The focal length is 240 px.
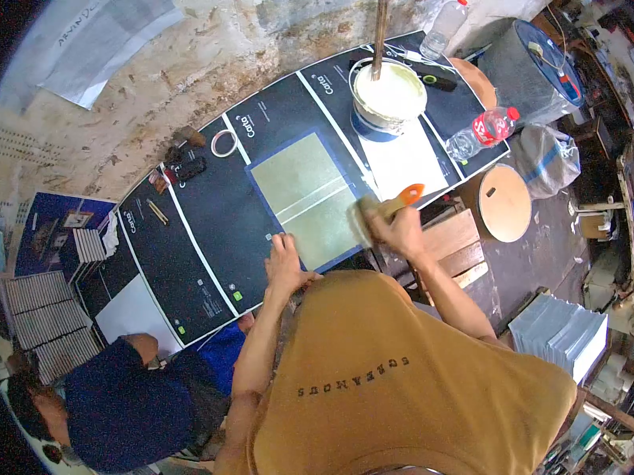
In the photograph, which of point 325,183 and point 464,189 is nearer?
point 325,183

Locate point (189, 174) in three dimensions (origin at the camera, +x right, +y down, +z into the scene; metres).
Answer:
(-0.444, -0.214, 0.737)

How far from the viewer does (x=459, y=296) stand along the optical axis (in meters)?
0.372

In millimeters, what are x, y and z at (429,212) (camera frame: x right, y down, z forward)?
(431, -97, 862)

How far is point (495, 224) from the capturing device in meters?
0.931

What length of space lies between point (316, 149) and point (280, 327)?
1.376 ft

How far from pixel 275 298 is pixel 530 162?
154.9 centimetres

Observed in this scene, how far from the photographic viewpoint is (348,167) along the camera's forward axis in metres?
0.698

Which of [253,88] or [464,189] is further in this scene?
[464,189]

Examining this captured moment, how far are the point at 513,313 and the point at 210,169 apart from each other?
2.560 metres

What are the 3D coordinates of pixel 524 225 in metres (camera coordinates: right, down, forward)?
(1.061, -0.062, 0.914)

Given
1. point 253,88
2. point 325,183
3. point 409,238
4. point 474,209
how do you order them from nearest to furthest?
point 409,238
point 325,183
point 253,88
point 474,209

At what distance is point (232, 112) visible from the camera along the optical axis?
2.402 ft

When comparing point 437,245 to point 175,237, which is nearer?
point 175,237

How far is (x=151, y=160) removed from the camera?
0.721m

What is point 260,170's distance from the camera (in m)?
0.583

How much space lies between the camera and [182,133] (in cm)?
70.1

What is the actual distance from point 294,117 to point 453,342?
0.737m

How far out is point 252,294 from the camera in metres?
0.732

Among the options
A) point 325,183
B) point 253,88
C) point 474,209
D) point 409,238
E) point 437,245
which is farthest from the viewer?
point 474,209

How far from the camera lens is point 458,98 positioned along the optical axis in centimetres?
66.4

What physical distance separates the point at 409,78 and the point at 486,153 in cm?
41.7

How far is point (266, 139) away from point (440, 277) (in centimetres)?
63.5
